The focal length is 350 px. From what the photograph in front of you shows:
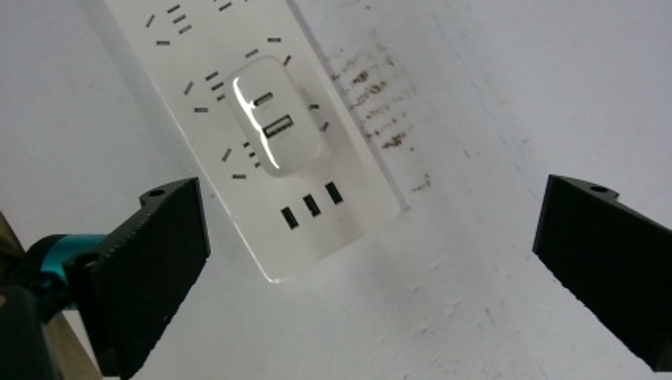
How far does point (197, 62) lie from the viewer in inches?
7.37

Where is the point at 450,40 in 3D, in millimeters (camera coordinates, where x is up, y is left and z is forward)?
(95, -73, 218)

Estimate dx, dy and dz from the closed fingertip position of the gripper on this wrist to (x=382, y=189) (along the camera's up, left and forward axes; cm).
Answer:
(0.7, -1.7, 7.7)

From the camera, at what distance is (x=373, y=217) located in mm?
190

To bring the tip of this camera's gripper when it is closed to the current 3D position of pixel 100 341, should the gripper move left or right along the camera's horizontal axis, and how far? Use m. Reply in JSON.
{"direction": "left", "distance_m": 0.050}

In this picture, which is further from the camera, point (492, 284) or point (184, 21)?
point (492, 284)

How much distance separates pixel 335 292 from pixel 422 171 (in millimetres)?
94

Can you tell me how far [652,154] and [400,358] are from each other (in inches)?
8.25

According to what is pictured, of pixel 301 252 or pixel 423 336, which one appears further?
pixel 423 336

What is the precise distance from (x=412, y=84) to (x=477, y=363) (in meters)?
0.184

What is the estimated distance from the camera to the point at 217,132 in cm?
18.8

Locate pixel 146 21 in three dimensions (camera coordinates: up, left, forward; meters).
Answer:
(0.092, 0.103, 0.186)

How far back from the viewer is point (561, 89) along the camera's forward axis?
0.219 metres

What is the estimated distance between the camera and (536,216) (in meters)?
0.221

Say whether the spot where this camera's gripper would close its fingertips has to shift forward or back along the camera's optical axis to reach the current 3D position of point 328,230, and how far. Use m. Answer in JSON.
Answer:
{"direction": "forward", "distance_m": 0.077}

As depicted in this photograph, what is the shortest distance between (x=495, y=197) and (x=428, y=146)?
2.12 inches

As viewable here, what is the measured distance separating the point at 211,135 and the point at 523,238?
0.660ft

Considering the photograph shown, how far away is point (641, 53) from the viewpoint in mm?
220

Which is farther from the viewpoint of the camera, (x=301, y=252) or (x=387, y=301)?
(x=387, y=301)

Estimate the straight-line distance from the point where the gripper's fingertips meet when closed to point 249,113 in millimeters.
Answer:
99

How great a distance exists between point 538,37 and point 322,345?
241mm

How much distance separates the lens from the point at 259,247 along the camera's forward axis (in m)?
0.190

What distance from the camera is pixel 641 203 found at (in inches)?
8.72

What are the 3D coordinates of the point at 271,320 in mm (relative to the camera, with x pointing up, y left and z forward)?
(-84, 40, 219)

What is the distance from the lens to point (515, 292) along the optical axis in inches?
8.71
